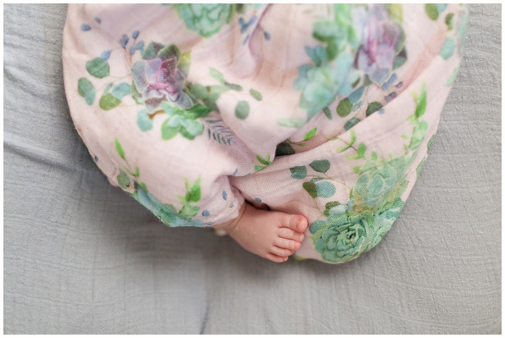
What's the camera depth reading for the floral swaddle blanket?
A: 32 inches
B: 22 inches
C: 15 inches
D: 46 inches
C
